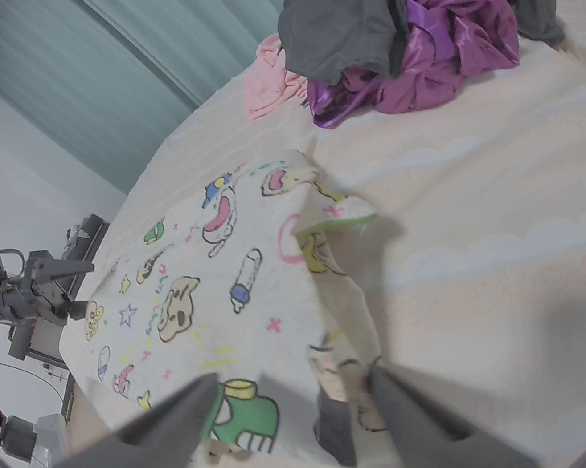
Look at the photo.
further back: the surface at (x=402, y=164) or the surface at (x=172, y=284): The surface at (x=172, y=284)
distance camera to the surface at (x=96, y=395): 223 millimetres
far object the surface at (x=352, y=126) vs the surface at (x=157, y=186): The surface at (x=157, y=186)
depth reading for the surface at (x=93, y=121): 1514 millimetres
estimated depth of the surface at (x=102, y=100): 1369 millimetres
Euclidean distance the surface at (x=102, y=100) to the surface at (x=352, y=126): 2180 millimetres
